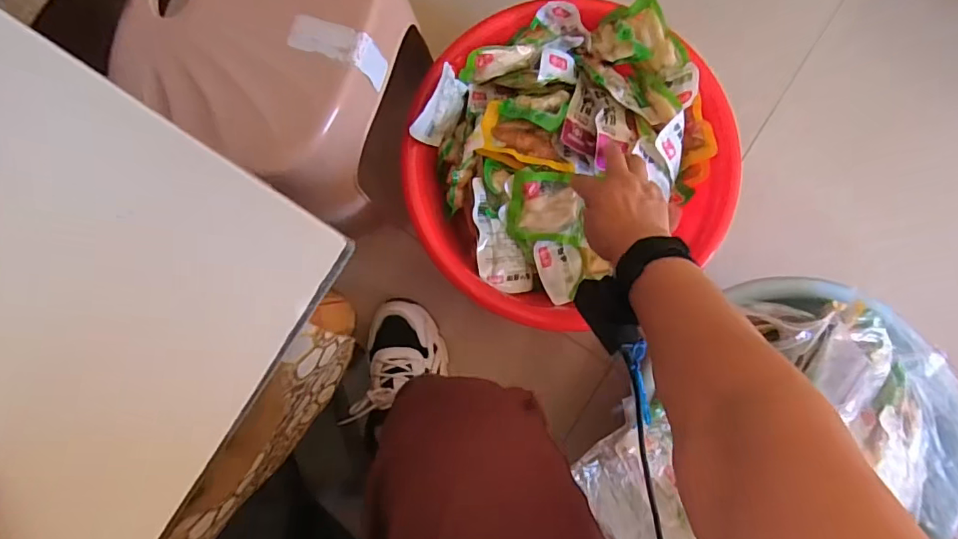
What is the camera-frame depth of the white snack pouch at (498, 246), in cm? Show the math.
Edges: (472, 179), (524, 293)
Real span parallel to the image plane: about 14.6 cm
Span in pixels = sqrt((524 - 472)^2 + (293 - 179)^2) = 125 px
Focal length: about 510 px
Depth = focal length * real span / span in pixels = 510 * 14.6 / 125 = 59.6 cm
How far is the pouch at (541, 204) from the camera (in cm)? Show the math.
Edges: (529, 168), (529, 249)
Real span parallel to the image plane: about 9.1 cm
Span in pixels = 249 - 168 = 81 px
Depth = focal length * real span / span in pixels = 510 * 9.1 / 81 = 57.3 cm
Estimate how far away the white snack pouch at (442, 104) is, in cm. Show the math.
Edges: (451, 65), (412, 137)
Real span parallel to the image plane: about 9.2 cm
Span in pixels = sqrt((451 - 412)^2 + (137 - 65)^2) = 82 px
Depth = focal length * real span / span in pixels = 510 * 9.2 / 82 = 57.2 cm
